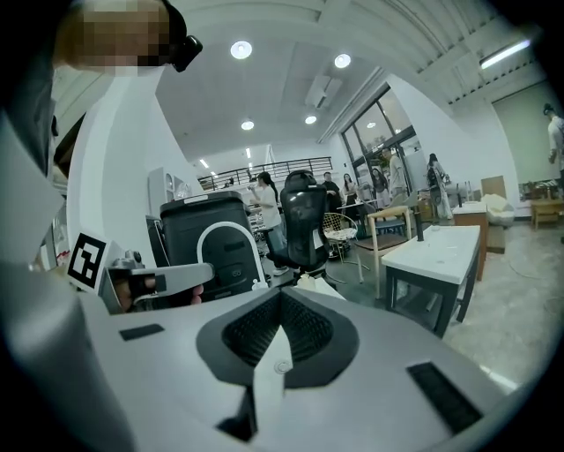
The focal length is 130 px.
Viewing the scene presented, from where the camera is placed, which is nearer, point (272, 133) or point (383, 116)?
point (383, 116)

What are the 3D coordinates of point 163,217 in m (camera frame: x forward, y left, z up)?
(0.609, 0.681, 0.032)

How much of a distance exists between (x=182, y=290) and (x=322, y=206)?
1.16 m

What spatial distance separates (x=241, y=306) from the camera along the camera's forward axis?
0.07m

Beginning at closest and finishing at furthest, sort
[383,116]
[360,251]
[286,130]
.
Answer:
[360,251] < [383,116] < [286,130]

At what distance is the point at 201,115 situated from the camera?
361.8 cm

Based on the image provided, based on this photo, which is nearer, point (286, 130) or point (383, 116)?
point (383, 116)

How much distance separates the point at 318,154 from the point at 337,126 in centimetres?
164.5

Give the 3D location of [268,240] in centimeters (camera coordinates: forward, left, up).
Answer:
(118.7, 13.0, -15.6)

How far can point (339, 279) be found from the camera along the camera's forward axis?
136.5 cm

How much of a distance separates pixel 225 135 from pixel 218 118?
2.763 ft

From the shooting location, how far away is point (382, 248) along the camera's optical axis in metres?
0.85

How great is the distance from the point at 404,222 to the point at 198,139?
7.09m

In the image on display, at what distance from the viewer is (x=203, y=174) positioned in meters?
5.37

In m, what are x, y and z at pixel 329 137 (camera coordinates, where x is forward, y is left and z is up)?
(5.848, -2.351, 4.355)

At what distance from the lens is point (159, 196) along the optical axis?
1.40 m

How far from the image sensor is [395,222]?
4.890ft

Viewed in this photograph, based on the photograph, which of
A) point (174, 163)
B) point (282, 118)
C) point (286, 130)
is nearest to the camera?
point (174, 163)

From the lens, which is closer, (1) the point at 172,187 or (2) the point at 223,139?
(1) the point at 172,187

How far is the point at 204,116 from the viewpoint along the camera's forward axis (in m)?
3.71

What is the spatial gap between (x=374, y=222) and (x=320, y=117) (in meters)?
6.51

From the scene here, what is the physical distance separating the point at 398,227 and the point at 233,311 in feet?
6.58

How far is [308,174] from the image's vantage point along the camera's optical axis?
3.345ft
